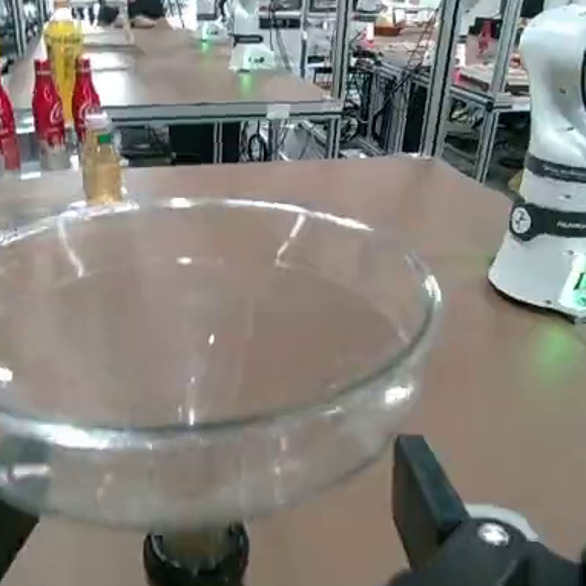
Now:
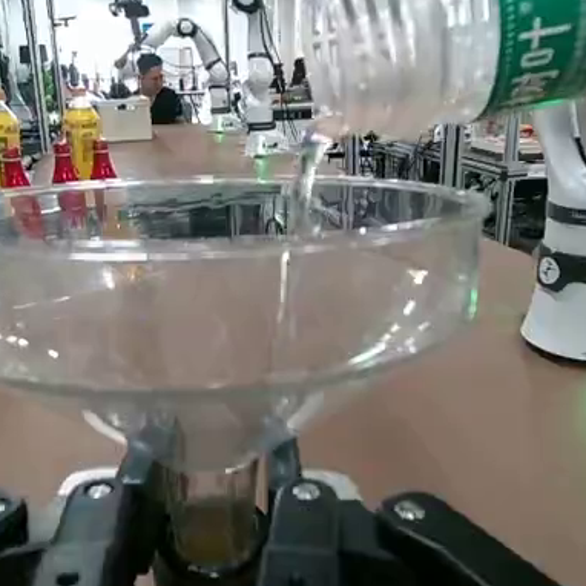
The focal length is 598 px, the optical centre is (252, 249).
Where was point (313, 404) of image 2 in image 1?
moved
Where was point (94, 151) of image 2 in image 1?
[76, 69]
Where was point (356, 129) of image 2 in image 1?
moved
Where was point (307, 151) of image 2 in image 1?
moved
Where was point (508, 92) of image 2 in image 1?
moved
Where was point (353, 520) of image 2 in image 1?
on the gripper
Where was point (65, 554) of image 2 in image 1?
on the gripper
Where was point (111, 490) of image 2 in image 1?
on the gripper
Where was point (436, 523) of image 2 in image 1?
on the gripper
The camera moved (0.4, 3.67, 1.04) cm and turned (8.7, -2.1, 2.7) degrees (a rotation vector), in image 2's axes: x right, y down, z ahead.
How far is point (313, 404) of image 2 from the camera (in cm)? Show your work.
Same point in image 1: it moved, so can't triangulate
Depth ≈ 10.1 cm
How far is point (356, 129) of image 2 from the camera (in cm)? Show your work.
Same point in image 1: it moved, so can't triangulate
Depth ≈ 19.5 cm
